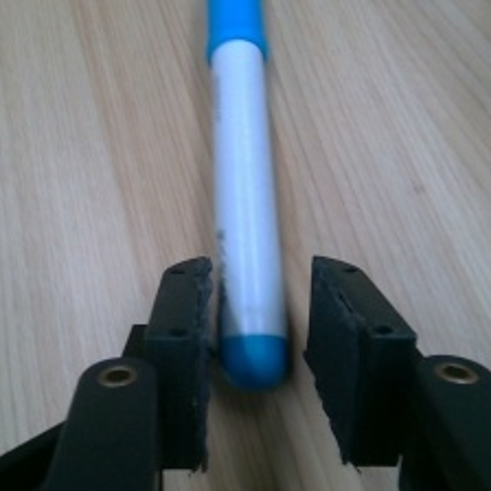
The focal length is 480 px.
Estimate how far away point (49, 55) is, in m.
0.150
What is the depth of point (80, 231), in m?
0.126
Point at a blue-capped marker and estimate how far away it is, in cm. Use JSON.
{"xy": [250, 305], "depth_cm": 8.9}
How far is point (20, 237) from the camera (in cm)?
12.6
